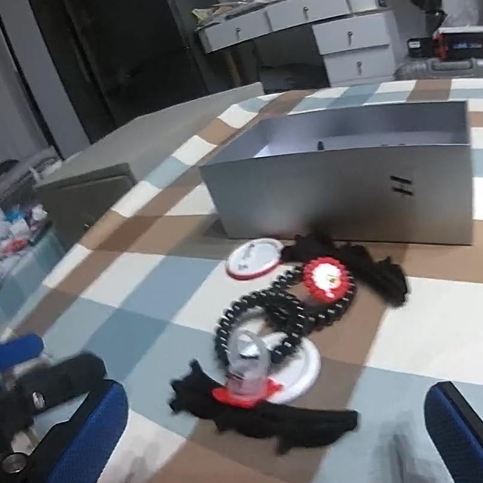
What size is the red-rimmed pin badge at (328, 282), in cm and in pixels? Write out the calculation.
True size ~ 2.3 cm
Edges: (315, 259), (338, 299)
Size in pixels = sqrt((338 - 315)**2 + (299 - 259)**2) = 46 px
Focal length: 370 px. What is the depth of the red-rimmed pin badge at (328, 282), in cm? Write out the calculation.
Distance = focal length * true size / size in pixels = 370 * 2.3 / 46 = 18.5 cm
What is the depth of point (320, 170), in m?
0.211
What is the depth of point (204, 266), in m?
0.266
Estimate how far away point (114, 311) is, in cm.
25.6
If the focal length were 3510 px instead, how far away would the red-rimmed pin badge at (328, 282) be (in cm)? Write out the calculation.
Distance = focal length * true size / size in pixels = 3510 * 2.3 / 46 = 175.5 cm
